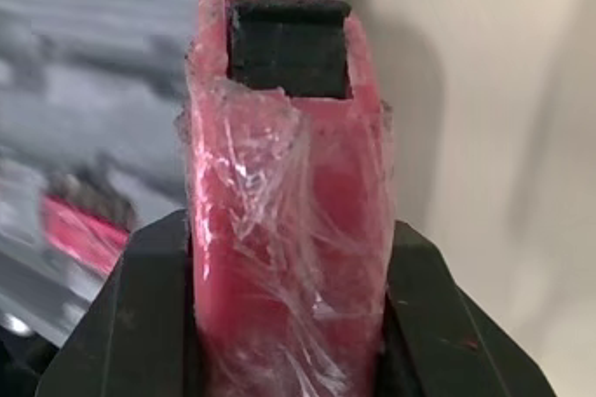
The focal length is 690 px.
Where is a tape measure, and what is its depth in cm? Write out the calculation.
Position in the image: (291, 192)
Endpoints: (190, 222), (392, 211)
Size in pixels = √((392 - 190)² + (222 - 211)²) = 202 px
Real size ≈ 1.9 cm
Distance = focal length × real size / size in pixels = 690 × 1.9 / 202 = 6.5 cm
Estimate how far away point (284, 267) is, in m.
0.06
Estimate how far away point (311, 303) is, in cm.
6.3
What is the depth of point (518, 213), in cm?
13.6
